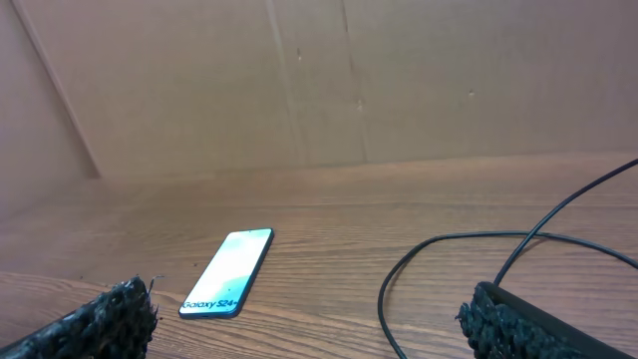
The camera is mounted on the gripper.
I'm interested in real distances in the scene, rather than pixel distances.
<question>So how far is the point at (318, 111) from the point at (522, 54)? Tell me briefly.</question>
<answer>roughly 35cm</answer>
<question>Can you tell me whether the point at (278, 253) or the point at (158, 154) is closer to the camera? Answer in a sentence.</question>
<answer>The point at (278, 253) is nearer.</answer>
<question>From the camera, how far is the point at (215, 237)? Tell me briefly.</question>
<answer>51cm from the camera.</answer>
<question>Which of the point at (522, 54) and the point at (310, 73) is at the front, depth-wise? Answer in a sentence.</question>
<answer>I'd say the point at (522, 54).</answer>
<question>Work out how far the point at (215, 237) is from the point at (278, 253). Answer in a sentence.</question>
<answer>My estimate is 13cm.</answer>
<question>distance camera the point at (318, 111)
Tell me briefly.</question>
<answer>64cm or so.</answer>
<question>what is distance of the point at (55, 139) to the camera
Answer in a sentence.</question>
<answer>It's roughly 92cm from the lens.</answer>
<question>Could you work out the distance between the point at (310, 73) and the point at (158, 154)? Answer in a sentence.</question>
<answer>I'd say 49cm.</answer>
